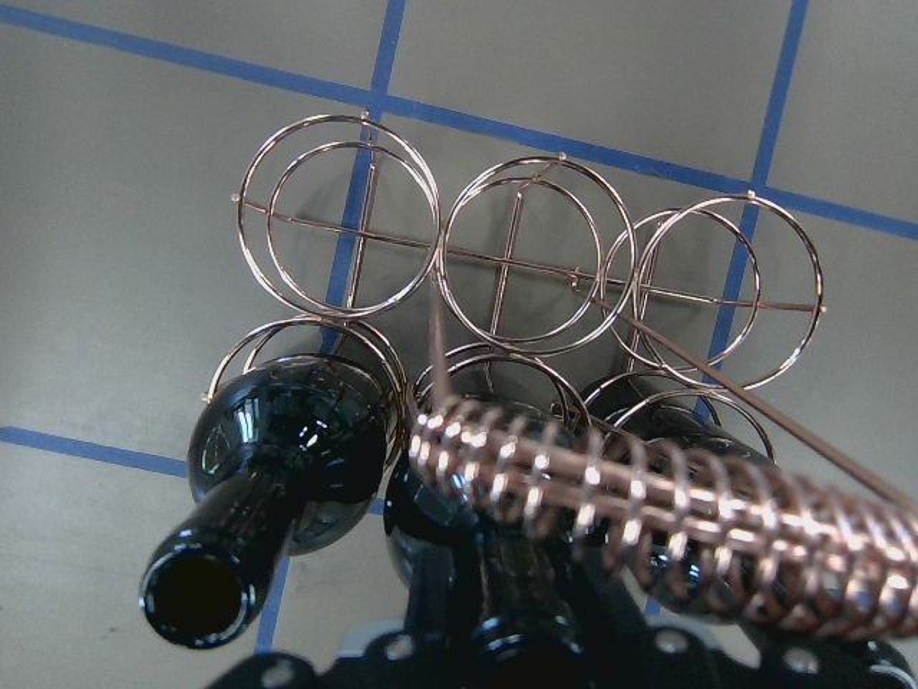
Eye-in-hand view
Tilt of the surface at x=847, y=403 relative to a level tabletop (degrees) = 0 degrees
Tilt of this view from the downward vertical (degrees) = 6 degrees
